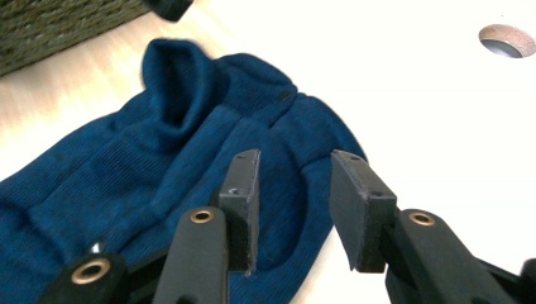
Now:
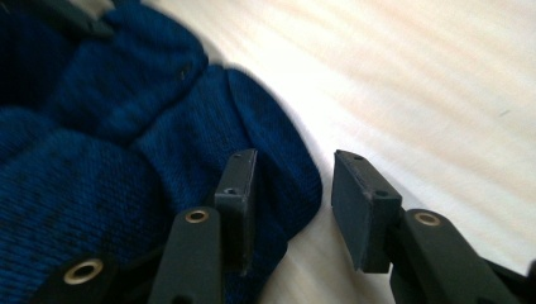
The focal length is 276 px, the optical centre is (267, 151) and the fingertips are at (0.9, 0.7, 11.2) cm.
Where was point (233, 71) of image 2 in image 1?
[309, 96]
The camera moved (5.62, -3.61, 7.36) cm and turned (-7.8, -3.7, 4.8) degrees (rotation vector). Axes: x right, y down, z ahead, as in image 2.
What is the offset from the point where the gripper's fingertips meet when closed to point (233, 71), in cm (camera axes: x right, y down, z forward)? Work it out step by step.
Same point in image 1: (309, 96)
Lens distortion: small
With the camera's turn undone = (309, 96) rotated by (7.8, 3.7, -4.8) degrees = (323, 50)
Disparity in x = 323 - 233 = 90 px
Pixels from centre = 323 - 267 = 56 px
Depth = (focal length · move right - pixels from centre · move ahead) / disparity = (276 · 5.62 - 56 · 7.36) / 90 = (1551.12 - 412.16) / 90 = 1138.96 / 90 = 12.7 cm
Right of the camera = (x - centre x) · depth / focal length = (233 - 267) · 12.7 / 276 = -1.6 cm
Down from the camera = (y - centre y) · depth / focal length = (71 - 151) · 12.7 / 276 = -3.7 cm
From the fingertips = (right, down, depth) - fingertips = (-1.6, -3.7, 12.7) - (0.9, 0.7, 11.2) = (-2.5, -4.4, 1.5) cm
Is that point where the fingertips would close? no
